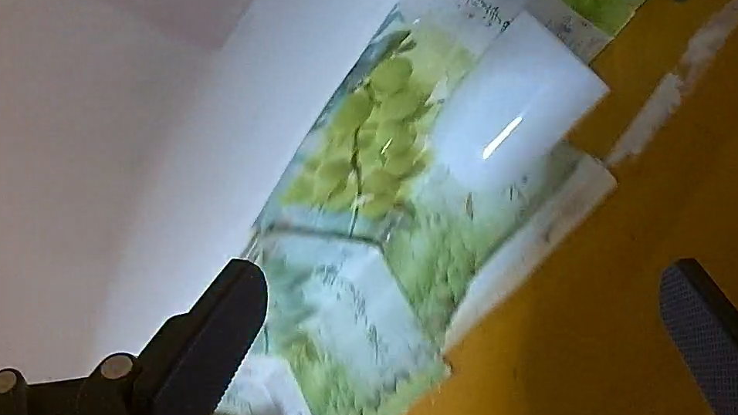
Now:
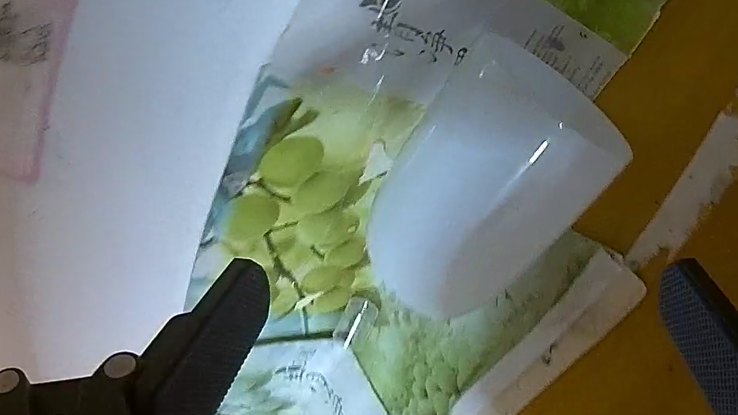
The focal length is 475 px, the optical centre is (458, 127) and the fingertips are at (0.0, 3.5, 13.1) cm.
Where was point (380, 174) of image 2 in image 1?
[439, 101]
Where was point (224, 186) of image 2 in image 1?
[345, 82]
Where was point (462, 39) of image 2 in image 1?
[508, 15]
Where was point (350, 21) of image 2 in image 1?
out of view
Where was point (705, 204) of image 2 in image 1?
[656, 127]
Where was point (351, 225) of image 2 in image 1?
[411, 138]
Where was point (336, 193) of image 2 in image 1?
[409, 107]
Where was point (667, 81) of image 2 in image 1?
[635, 53]
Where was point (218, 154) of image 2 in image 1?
[350, 56]
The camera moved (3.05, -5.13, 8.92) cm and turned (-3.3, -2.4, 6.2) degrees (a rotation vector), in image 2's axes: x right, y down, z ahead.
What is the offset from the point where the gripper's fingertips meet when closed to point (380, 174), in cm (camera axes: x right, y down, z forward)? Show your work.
Same point in image 1: (439, 101)
Lens distortion: small
Corrected for the turn = (439, 101) rotated by (3.3, 2.4, -6.2) degrees = (455, 75)
Parallax in y = 75 - 174 = -99 px
Pixels from centre = 75 - 127 = -52 px
Depth = (focal length × move down - pixels from centre × move ahead) / parallax = (475 × (-5.13) - (-52) × 8.92) / (-99) = (-2436.75 - (-463.84)) / (-99) = -1972.91 / (-99) = 19.9 cm
Right of the camera = (x - centre x) × depth / focal length = (380 - 458) × 19.9 / 475 = -3.3 cm
Down from the camera = (y - centre y) × depth / focal length = (174 - 127) × 19.9 / 475 = 2.0 cm
Offset = (right, down, depth) - fingertips = (-3.3, 2.0, 19.9) - (0.0, 3.5, 13.1) = (-3.3, -1.5, 6.8) cm
Would closing now pinch that exact spot? no
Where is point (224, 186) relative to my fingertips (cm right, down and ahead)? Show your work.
Same point in image 1: (345, 82)
Lens distortion: too large to triangulate
Depth by eye ≈ 15.2 cm
Right of the camera ≈ -8.3 cm
Down from the camera ≈ 2.1 cm
Offset = (right, down, depth) - fingertips = (-8.3, 2.1, 15.2) - (0.0, 3.5, 13.1) = (-8.3, -1.4, 2.1) cm
Would closing now pinch that exact spot? no
